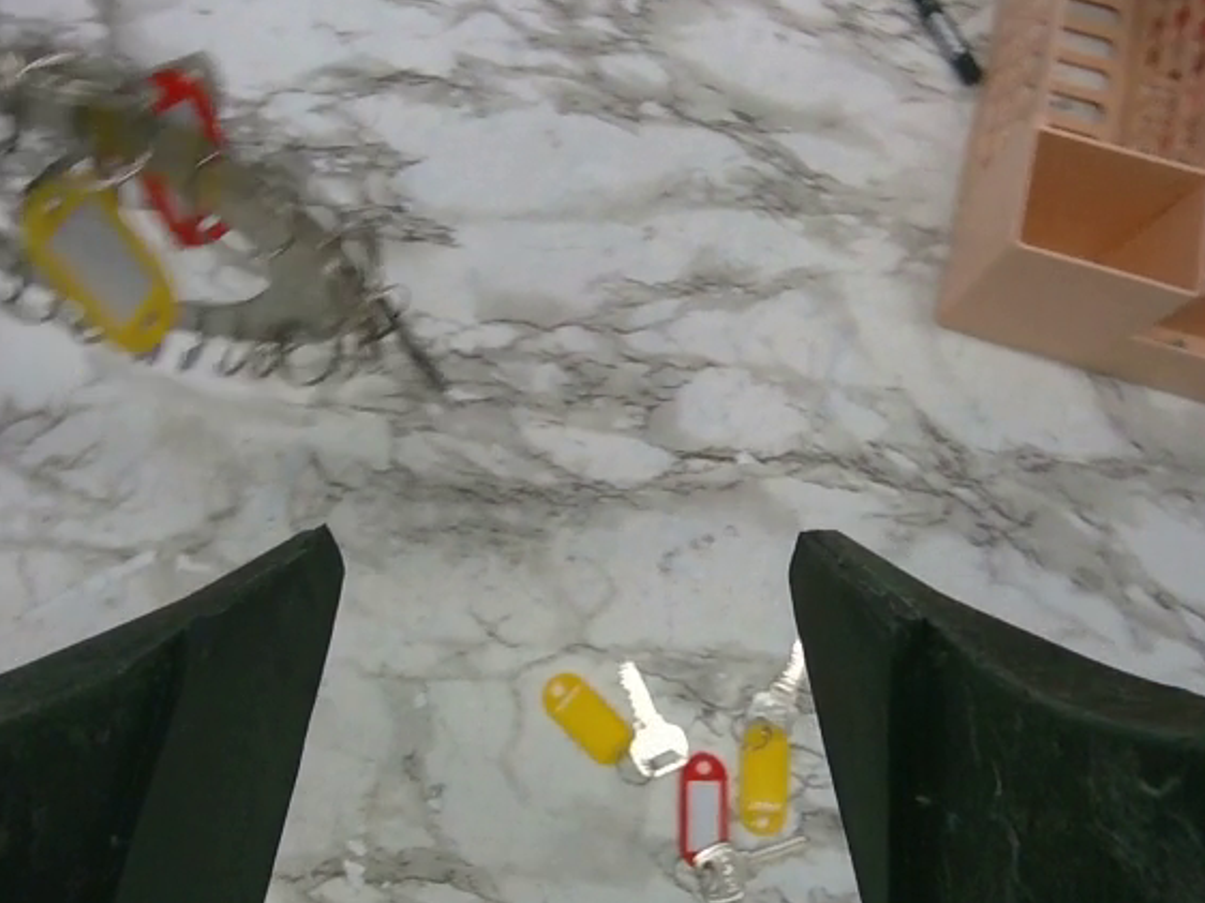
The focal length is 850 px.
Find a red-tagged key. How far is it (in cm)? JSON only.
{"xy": [706, 775], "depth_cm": 38.4}
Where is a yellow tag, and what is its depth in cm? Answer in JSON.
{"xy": [762, 801], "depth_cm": 38.1}
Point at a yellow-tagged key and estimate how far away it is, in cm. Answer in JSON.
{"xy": [577, 706], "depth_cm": 38.9}
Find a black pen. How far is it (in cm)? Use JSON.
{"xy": [953, 46], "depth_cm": 48.8}
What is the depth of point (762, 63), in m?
0.49
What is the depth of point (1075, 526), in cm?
42.0
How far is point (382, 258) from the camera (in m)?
0.45
